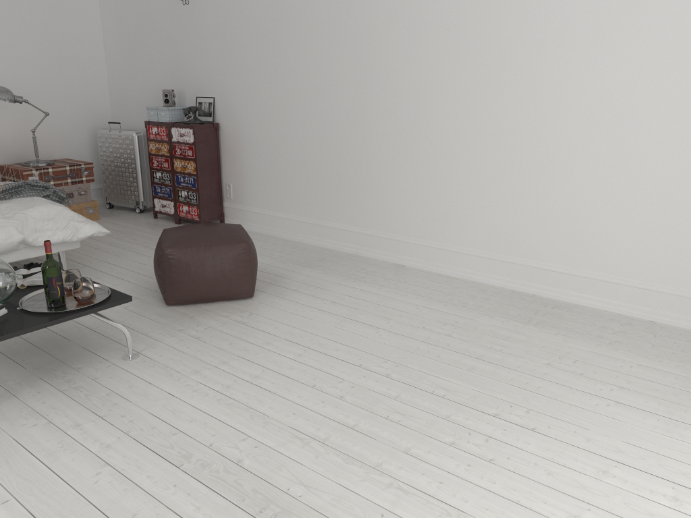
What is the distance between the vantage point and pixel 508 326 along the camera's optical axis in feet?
10.8

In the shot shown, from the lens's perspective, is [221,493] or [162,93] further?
[162,93]

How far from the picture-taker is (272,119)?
493 centimetres

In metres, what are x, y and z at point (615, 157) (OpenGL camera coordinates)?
(1.50, 0.56, -3.32)

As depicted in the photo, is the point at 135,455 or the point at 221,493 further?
the point at 135,455

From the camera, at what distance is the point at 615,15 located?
3161 millimetres

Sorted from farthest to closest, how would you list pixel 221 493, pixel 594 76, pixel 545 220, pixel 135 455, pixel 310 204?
pixel 310 204 → pixel 545 220 → pixel 594 76 → pixel 135 455 → pixel 221 493

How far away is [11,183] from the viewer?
4.02 metres

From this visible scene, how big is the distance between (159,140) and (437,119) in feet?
9.20

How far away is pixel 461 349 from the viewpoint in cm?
301

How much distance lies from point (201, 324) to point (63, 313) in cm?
82

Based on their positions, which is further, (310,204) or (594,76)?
(310,204)

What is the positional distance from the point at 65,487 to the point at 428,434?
1.29 metres

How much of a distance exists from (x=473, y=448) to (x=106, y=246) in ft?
12.1

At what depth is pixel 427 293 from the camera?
150 inches

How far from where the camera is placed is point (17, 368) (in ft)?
9.24

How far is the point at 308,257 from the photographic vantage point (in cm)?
456

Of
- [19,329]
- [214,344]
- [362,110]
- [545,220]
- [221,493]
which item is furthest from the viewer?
[362,110]

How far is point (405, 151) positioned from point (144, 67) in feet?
10.4

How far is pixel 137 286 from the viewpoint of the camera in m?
3.92

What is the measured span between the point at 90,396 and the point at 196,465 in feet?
2.44

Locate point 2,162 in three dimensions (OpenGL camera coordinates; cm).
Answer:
(-327, 92, -570)

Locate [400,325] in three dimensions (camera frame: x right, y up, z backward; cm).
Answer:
(30, -37, -331)
